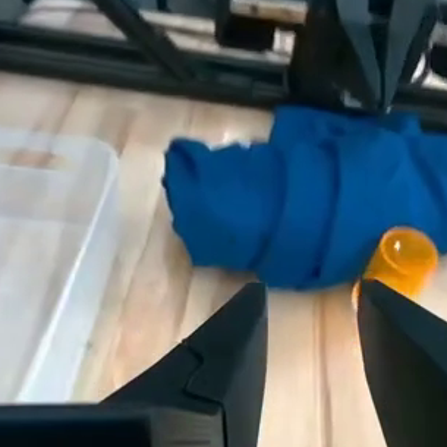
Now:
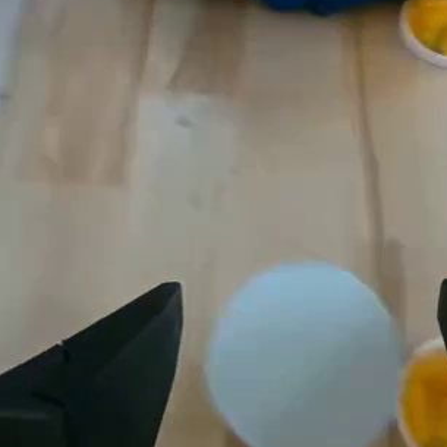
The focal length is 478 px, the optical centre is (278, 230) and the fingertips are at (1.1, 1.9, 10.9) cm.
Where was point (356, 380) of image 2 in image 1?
out of view
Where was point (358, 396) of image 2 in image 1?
out of view
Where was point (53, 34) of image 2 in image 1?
[125, 300]
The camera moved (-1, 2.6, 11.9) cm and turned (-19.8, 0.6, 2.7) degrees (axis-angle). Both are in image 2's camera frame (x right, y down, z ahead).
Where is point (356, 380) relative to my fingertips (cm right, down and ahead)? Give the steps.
In image 1: out of view, so can't triangulate
Estimated depth: about 11.3 cm
Right of the camera = (x - centre x) * depth / focal length = (356 - 278) * 11.3 / 478 = 1.8 cm
Down from the camera = (y - centre y) * depth / focal length = (380 - 230) * 11.3 / 478 = 3.5 cm
Offset = (right, down, depth) - fingertips = (1.8, 3.5, 11.3) - (1.1, 1.9, 10.9) = (0.7, 1.6, 0.4) cm
Between the fingers? maybe
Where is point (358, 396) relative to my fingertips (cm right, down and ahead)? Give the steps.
In image 1: out of view, so can't triangulate
Estimated depth: about 11.2 cm
Right of the camera = (x - centre x) * depth / focal length = (358 - 278) * 11.2 / 478 = 1.9 cm
Down from the camera = (y - centre y) * depth / focal length = (396 - 230) * 11.2 / 478 = 3.9 cm
Offset = (right, down, depth) - fingertips = (1.9, 3.9, 11.2) - (1.1, 1.9, 10.9) = (0.8, 2.0, 0.3) cm
Between the fingers? no
